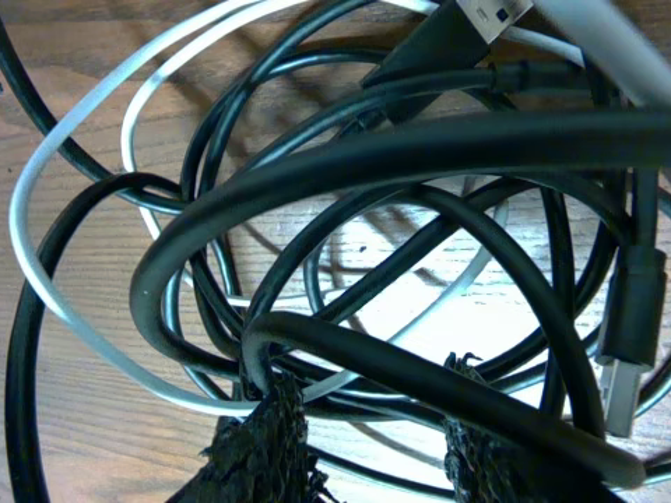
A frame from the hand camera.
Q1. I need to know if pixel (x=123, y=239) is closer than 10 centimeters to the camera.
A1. No

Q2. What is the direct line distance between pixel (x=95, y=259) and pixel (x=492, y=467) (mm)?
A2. 180 millimeters

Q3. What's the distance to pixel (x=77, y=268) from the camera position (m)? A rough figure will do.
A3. 0.20 meters

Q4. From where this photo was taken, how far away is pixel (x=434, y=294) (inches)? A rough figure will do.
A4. 6 inches

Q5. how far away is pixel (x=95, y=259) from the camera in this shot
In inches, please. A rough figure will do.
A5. 8 inches

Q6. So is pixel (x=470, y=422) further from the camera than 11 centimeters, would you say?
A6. No

